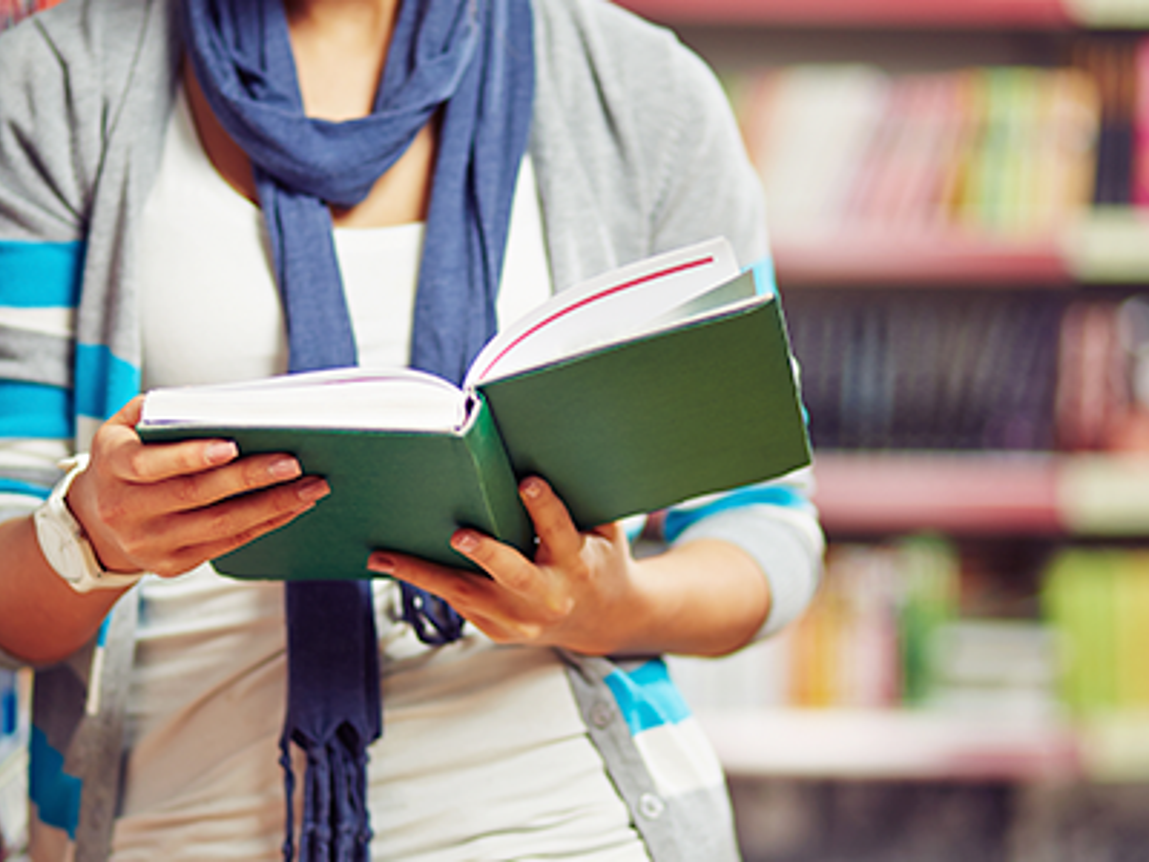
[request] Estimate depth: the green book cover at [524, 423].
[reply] 3.4 feet
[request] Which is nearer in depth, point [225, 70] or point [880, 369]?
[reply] Point [225, 70]
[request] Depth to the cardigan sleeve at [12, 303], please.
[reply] 4.0 feet
